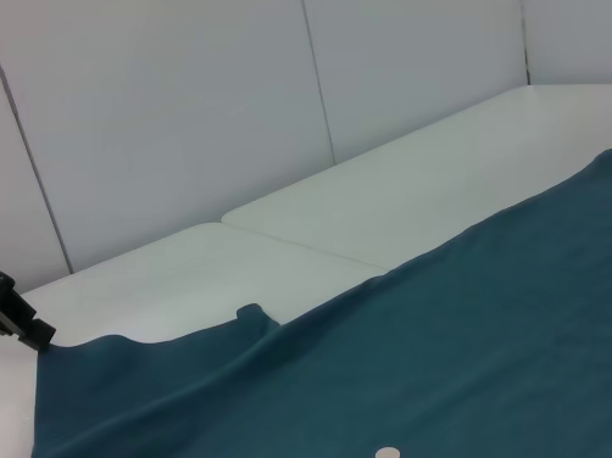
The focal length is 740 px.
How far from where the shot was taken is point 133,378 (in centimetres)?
55.6

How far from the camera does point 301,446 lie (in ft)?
1.423

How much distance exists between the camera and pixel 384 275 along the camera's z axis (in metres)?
0.638

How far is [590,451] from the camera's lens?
0.385 metres

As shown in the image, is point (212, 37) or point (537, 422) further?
point (212, 37)

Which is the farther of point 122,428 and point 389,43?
point 389,43

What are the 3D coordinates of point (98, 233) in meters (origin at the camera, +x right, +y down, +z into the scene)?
(-0.242, 0.005, 0.858)

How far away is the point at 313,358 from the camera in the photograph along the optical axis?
52.8 cm

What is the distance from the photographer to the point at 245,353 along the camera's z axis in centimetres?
52.6

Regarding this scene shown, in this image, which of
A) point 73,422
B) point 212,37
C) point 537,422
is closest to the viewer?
point 537,422

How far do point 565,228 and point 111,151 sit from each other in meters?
0.495

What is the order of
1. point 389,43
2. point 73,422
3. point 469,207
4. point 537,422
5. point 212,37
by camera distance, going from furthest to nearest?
point 389,43 → point 212,37 → point 469,207 → point 73,422 → point 537,422

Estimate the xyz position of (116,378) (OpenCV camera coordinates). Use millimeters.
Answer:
(-144, 114, 562)

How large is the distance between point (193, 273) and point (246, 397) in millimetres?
278

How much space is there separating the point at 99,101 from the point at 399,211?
35.4 centimetres

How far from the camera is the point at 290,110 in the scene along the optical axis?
0.968 m

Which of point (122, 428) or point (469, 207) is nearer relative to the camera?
point (122, 428)

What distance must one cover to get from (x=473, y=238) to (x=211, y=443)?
0.336 metres

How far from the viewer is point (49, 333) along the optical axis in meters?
0.623

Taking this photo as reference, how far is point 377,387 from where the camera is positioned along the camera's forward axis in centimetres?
47.8

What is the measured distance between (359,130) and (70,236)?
0.425 meters

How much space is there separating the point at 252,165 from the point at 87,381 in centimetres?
44.7

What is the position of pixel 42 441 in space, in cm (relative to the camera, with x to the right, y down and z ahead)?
(-17.9, 14.4, 50.0)
